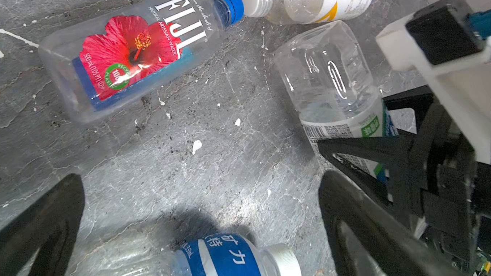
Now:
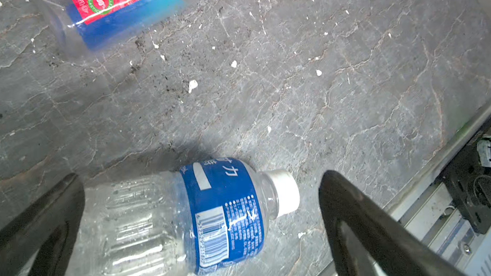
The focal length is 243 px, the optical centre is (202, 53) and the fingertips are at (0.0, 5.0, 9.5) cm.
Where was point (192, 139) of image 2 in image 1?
[193, 205]
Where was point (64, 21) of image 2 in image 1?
[76, 93]
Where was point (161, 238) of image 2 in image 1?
out of view
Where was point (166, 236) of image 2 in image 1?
out of view
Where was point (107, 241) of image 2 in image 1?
out of view
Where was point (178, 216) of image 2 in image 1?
out of view
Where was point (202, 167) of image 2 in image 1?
[208, 250]
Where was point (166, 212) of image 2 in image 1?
out of view
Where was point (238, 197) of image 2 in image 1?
out of view
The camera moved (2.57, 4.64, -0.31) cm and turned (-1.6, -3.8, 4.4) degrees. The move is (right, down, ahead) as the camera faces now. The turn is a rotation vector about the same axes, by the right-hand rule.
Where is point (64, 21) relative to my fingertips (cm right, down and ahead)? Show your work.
Same point in image 1: (76, 93)
Lens distortion: small
Corrected for the turn = (76, 93) rotated by (1.6, 3.8, -4.4) degrees = (99, 94)
Parallax in y = 94 - 21 = 73 px
Pixels from centre = 94 - 53 = 41 px
Depth = (focal length · move down - pixels from centre · move ahead) / parallax = (243 · 4.64 - 41 · (-0.31)) / 73 = (1127.52 - (-12.71)) / 73 = 1140.23 / 73 = 15.6 cm
Right of the camera ≈ -8.9 cm
Down from the camera ≈ -1.9 cm
Offset = (right, down, depth) - fingertips = (-8.9, -1.9, 15.6) - (0.0, 5.0, 9.5) = (-8.9, -6.9, 6.1) cm
Between the fingers? no
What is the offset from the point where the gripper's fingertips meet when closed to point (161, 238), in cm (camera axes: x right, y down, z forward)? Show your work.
Same point in image 1: out of view, so can't triangulate
Estimated depth ≈ 14.1 cm
Right of the camera ≈ -2.4 cm
Down from the camera ≈ 10.1 cm
Offset = (right, down, depth) - fingertips = (-2.4, 10.1, 14.1) - (0.0, 5.0, 9.5) = (-2.4, 5.1, 4.6) cm
Between the fingers? no
